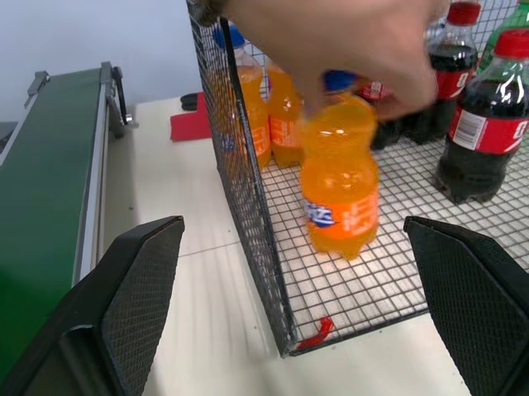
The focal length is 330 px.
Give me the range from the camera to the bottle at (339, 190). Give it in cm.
23.7

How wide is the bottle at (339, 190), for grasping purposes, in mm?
58

